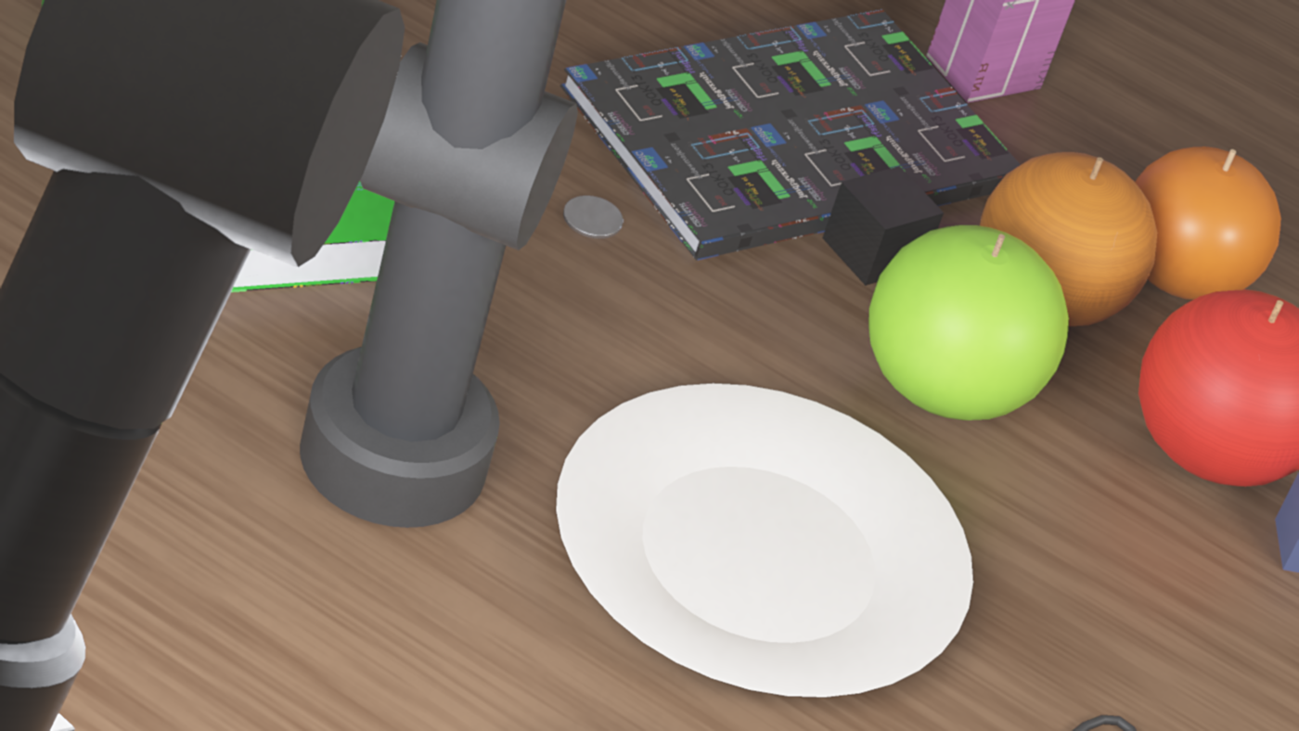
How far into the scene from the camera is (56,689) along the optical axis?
27.62 inches

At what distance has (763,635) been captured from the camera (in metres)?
1.253

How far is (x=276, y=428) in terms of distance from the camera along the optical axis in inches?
50.48

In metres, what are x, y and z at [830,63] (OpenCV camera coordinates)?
(0.084, -0.140, 1.523)

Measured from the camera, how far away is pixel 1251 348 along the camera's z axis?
1.335m

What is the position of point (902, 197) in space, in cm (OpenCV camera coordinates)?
(10.9, -7.3, 142.4)

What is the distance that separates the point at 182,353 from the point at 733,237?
0.754 meters

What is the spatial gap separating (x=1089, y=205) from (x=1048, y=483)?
12.2 centimetres

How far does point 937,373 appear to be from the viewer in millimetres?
1332

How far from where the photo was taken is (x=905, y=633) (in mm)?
1260

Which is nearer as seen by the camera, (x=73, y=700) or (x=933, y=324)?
(x=73, y=700)

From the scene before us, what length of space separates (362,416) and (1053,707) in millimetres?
287

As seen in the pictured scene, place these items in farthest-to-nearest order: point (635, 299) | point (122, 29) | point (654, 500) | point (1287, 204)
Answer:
point (1287, 204) → point (635, 299) → point (654, 500) → point (122, 29)

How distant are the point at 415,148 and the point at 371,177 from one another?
0.075 ft

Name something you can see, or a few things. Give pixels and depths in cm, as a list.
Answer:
- coin [593, 217]: 141.6 cm
- cube [878, 221]: 140.8 cm

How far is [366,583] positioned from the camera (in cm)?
123.2

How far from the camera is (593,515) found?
1269 millimetres

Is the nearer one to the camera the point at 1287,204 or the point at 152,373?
the point at 152,373
